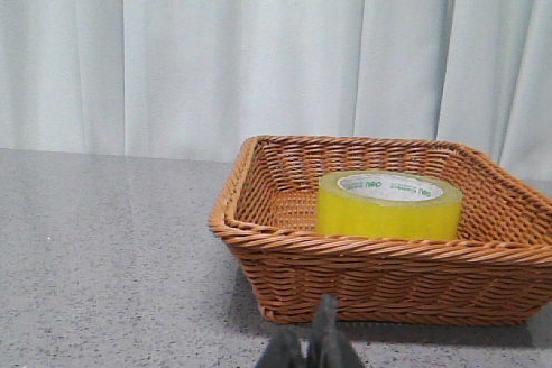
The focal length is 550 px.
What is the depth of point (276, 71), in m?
0.736
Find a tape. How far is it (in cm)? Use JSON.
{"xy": [361, 202], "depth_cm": 38.0}
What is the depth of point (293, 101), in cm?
75.0
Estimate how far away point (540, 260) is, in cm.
30.0
